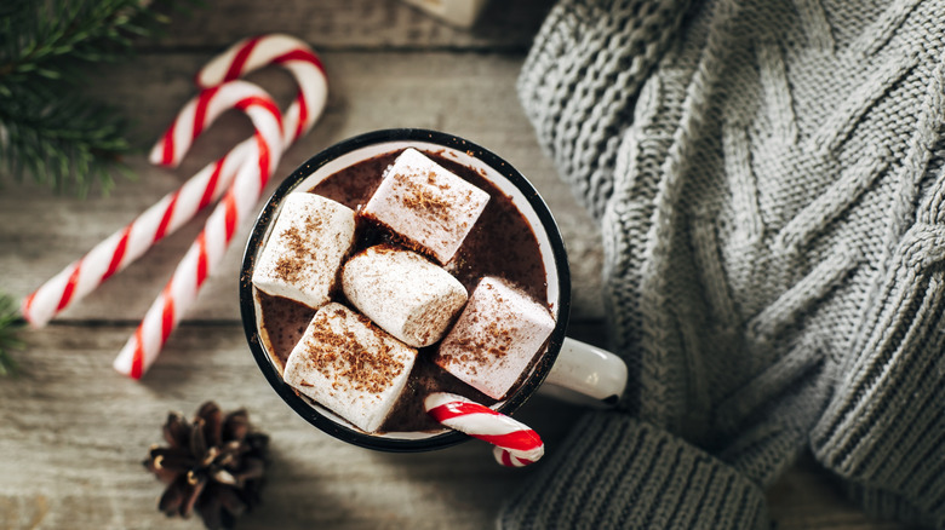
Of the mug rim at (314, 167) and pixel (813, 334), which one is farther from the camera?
pixel (813, 334)
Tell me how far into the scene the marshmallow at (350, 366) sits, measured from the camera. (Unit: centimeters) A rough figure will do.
23 cm
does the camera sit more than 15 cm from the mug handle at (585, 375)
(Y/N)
Y
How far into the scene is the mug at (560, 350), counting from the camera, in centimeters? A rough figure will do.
24 cm
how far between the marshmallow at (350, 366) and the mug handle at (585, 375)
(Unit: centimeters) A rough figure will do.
7 cm
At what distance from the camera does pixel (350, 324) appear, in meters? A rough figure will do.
0.23 m
